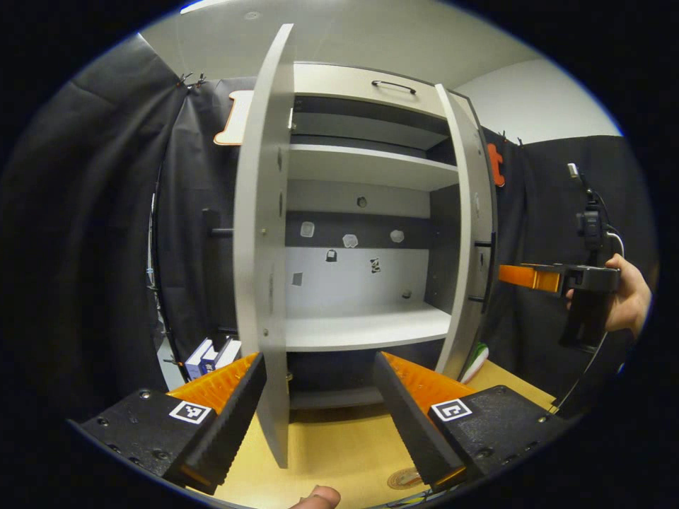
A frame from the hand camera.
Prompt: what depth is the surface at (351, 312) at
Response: ~0.623 metres

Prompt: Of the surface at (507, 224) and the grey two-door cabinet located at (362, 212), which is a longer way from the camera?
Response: the surface at (507, 224)

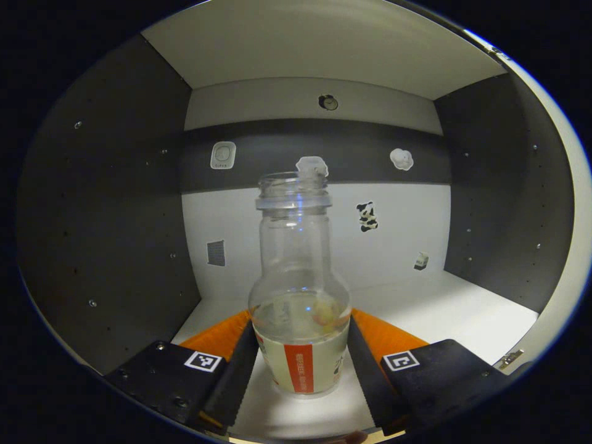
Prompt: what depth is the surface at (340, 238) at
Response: ~0.287 metres

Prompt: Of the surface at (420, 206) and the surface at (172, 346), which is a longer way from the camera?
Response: the surface at (420, 206)

